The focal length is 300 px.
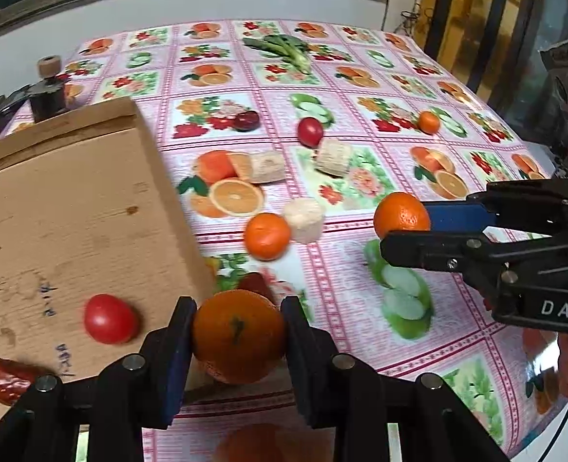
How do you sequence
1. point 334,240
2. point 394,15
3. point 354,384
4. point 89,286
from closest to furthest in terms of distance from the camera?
point 354,384 → point 89,286 → point 334,240 → point 394,15

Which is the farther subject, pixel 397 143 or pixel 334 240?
pixel 397 143

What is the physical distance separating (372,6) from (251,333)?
5.539ft

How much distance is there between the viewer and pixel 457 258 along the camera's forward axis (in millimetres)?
114

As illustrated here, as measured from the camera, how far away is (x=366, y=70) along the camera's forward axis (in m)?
0.490

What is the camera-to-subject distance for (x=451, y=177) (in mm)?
317

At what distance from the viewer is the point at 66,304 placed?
15.9cm

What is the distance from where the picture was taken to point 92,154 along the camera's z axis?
259 millimetres

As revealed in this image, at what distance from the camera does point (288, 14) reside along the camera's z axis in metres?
1.157

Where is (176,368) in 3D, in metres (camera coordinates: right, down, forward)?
(-0.030, 0.041, 0.077)

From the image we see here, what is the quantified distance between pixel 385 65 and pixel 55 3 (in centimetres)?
138.9

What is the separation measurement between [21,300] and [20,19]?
1542 mm

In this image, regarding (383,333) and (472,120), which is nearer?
(383,333)

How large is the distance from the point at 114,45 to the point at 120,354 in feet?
2.130

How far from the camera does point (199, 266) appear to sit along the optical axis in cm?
17.6

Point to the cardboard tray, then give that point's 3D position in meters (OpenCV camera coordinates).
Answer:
[58, 220], at (-0.187, -0.008, 0.199)

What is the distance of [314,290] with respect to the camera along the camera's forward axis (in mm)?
206

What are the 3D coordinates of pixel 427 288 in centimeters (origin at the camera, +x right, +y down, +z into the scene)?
(11.6, 4.5, 21.8)

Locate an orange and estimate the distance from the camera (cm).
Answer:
(239, 336), 9.3 cm
